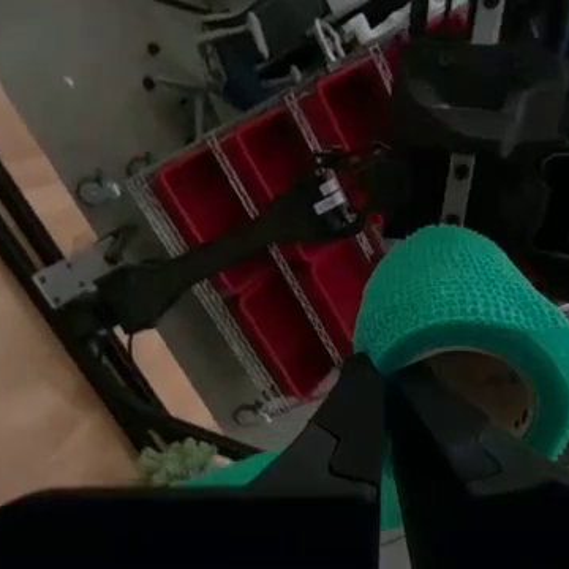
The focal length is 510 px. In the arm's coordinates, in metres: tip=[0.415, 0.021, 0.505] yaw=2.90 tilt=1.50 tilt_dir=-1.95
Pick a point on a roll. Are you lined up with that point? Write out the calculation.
Roll: at (473, 318)
Where the gripper would land if lowered straight down: (380, 378)
Offset right in the image ≈ -0.009 m (measured in the arm's xy plane; from this camera angle, the point appears right of the landing spot)
Offset up in the image ≈ -0.005 m (measured in the arm's xy plane; from this camera angle, the point appears above the landing spot)
Image right, in the arm's axes = (cos(yaw), sin(yaw)) = (cos(2.90), sin(2.90)) = (-0.971, 0.239)
Image up, in the arm's axes = (-sin(yaw), cos(yaw)) = (-0.239, -0.971)
Move = offset right × image right + offset up × image up = -0.009 × (-0.971, 0.239) + (-0.005) × (-0.239, -0.971) = (0.010, 0.003) m
Target = tip + move = (0.415, 0.021) + (0.010, 0.003) = (0.425, 0.024) m
Distance to move = √(0.010² + 0.003²) = 0.010 m
Lined up (within 0.02 m)? 0.010 < 0.02, so yes
